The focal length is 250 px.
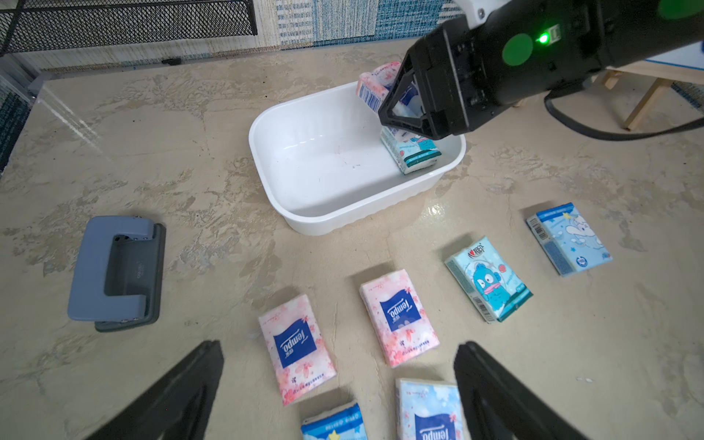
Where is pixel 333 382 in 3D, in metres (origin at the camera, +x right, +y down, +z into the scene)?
(-0.007, 0.152, 0.236)

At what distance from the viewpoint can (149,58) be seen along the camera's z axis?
0.447m

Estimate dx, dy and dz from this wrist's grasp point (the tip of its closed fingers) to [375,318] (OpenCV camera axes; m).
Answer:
(0.033, 0.045, 0.142)

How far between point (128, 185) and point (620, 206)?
0.661 meters

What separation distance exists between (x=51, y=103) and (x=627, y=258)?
83.4 centimetres

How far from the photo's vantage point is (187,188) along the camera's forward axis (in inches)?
12.72

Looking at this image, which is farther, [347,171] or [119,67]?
[119,67]

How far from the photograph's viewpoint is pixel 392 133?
1.103 feet

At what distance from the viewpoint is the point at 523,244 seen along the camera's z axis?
1.009 feet

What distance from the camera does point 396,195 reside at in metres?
0.275

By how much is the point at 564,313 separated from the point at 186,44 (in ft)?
2.230

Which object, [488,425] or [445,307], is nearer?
[488,425]

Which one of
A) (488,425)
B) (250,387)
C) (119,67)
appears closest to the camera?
(488,425)

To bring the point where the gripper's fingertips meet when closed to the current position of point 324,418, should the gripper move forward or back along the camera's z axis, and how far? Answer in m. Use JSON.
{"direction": "forward", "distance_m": 0.109}

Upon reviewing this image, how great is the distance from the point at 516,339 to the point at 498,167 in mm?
216

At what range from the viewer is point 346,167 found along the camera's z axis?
1.124 ft

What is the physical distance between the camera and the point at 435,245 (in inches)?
11.88

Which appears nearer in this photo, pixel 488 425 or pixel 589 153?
pixel 488 425

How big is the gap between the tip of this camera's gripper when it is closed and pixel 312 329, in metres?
0.144

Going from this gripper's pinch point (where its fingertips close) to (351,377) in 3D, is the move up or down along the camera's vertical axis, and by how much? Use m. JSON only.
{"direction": "down", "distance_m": 0.098}

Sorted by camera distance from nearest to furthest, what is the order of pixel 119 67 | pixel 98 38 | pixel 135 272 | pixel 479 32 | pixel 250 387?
pixel 479 32 < pixel 250 387 < pixel 135 272 < pixel 98 38 < pixel 119 67

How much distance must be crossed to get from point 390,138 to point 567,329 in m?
0.288

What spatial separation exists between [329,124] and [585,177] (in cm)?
37.8

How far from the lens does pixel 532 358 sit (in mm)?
251

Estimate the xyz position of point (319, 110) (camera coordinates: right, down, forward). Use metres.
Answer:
(-0.029, -0.129, 0.333)

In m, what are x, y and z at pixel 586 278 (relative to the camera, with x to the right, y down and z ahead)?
(0.291, 0.073, 0.291)

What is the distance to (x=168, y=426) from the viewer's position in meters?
0.070
